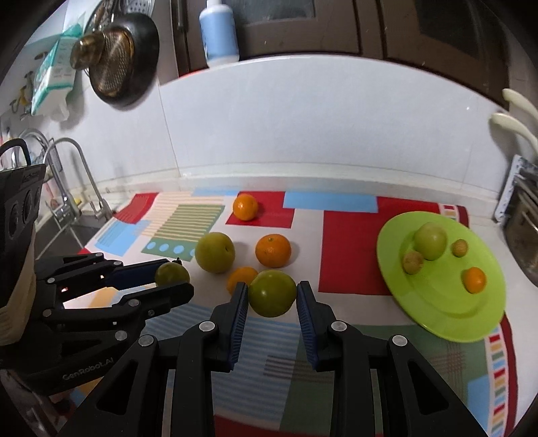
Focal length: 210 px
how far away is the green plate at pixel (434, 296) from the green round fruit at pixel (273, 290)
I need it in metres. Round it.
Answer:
I get 0.20 metres.
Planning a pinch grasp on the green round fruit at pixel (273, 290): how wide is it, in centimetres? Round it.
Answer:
That'd be about 3 centimetres.
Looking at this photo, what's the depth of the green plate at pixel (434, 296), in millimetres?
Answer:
Depth: 177 millimetres.
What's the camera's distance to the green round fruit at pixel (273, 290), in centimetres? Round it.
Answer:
I'd estimate 11 centimetres.
